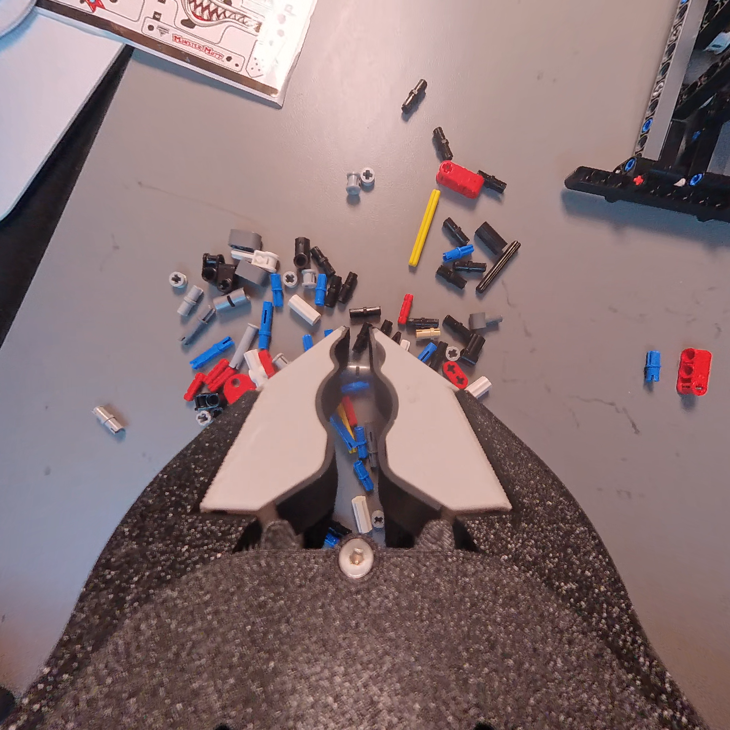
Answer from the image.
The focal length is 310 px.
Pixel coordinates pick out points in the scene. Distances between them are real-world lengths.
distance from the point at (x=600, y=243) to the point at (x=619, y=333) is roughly 4.8 cm
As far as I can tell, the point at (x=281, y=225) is 15.8 cm from the camera.
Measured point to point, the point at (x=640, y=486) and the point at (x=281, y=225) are 23.1 cm apart.
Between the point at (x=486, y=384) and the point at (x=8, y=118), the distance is 27.2 cm.
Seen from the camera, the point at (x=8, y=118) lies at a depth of 15.2 cm.
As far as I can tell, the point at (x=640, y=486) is 16.1 cm from the camera.
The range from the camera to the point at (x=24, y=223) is 15.7 cm.
